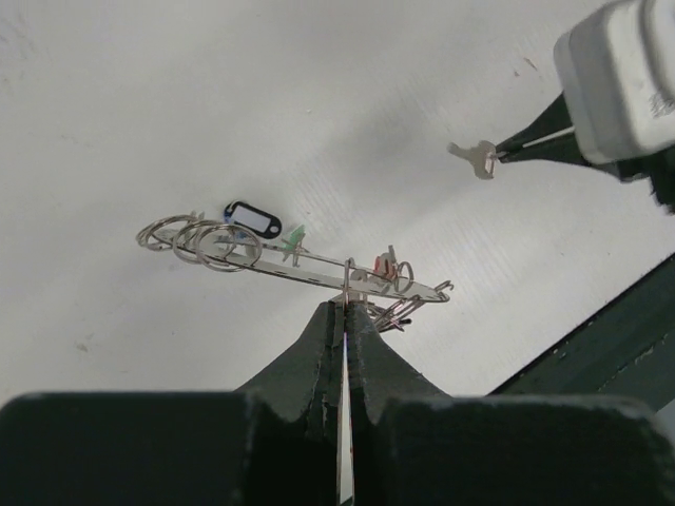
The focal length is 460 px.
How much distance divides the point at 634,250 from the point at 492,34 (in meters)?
0.244

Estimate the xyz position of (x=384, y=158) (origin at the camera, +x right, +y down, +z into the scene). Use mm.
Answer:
(40, -81, 393)

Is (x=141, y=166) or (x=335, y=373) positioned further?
(x=141, y=166)

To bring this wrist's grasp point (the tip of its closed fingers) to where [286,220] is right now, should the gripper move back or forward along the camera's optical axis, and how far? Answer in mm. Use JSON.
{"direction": "forward", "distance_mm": 240}

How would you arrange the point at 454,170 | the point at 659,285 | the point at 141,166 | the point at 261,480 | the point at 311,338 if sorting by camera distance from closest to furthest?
the point at 261,480
the point at 311,338
the point at 141,166
the point at 454,170
the point at 659,285

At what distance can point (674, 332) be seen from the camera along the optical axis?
44.6cm

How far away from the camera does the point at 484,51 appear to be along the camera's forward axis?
1.285 feet

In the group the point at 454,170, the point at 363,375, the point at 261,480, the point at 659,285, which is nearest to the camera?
the point at 261,480

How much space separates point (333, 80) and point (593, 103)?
28.5 centimetres

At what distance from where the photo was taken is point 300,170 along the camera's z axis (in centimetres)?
38.6

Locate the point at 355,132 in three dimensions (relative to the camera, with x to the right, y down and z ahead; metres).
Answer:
(0.016, -0.102, 0.387)

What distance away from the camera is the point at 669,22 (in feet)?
0.360

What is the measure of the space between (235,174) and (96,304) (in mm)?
156

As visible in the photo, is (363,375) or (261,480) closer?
(261,480)

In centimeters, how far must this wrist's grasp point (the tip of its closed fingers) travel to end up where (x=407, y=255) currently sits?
26.3

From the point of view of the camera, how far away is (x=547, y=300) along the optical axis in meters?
0.426

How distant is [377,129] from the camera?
0.389m

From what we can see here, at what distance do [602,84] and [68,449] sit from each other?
0.448 feet

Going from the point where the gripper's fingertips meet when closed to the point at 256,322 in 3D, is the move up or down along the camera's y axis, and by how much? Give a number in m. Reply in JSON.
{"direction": "down", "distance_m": 0.040}

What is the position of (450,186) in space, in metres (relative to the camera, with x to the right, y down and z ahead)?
(0.100, -0.059, 0.402)

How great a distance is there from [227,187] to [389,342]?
195mm

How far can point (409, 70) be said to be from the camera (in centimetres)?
38.6

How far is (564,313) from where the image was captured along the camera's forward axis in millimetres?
429

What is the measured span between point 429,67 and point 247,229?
206mm

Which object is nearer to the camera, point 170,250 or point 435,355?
point 170,250

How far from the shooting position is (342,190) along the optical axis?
392 mm

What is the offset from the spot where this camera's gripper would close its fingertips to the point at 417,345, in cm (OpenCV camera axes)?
(7.0, 6.4, 26.7)
